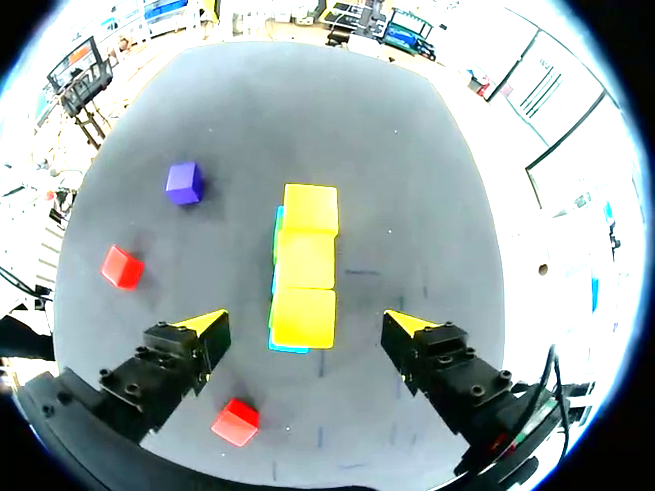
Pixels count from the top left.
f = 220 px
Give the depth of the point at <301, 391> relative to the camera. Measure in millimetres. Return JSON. {"answer_mm": 162}
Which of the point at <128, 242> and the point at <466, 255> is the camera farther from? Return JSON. {"answer": "point at <466, 255>"}
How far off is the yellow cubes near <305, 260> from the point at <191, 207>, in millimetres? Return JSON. {"answer_mm": 160}
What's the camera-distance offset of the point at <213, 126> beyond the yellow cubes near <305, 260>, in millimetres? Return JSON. {"answer_mm": 129}
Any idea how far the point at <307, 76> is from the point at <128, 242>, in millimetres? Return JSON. {"answer_mm": 374}
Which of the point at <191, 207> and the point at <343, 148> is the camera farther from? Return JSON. {"answer": "point at <343, 148>"}
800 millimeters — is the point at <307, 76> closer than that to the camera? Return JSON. {"answer": true}
